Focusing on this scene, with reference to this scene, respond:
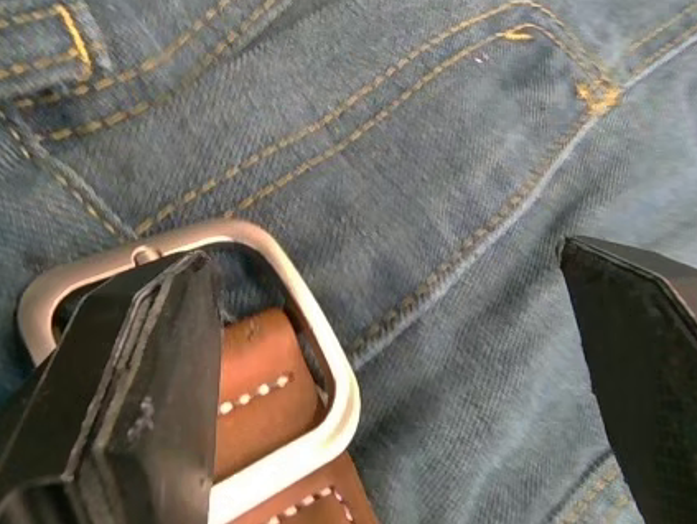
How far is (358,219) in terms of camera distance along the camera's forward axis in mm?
120

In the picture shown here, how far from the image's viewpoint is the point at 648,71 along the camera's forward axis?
6.67 inches

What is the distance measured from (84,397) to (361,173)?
7.2 cm

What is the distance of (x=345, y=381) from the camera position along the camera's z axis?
0.351ft

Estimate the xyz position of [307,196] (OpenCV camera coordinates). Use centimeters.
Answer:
(-0.7, -1.2, 11.7)

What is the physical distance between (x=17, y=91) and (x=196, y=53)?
0.032 metres

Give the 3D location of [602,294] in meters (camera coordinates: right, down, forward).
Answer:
(0.035, 0.004, 0.089)

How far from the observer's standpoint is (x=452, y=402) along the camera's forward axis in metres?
0.121

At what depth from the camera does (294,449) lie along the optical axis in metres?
0.103

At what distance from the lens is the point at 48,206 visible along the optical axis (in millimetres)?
94

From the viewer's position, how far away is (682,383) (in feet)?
0.233

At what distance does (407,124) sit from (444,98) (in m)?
0.012

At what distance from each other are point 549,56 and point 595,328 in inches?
3.31

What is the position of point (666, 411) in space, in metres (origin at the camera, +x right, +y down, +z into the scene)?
(0.037, 0.017, 0.075)

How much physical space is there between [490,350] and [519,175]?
3.9 centimetres

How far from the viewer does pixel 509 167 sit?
5.40 inches

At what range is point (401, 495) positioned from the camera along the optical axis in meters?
0.115

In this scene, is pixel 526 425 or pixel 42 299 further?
pixel 526 425

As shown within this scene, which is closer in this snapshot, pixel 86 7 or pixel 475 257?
pixel 86 7

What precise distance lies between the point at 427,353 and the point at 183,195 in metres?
0.053

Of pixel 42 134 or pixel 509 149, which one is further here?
pixel 509 149
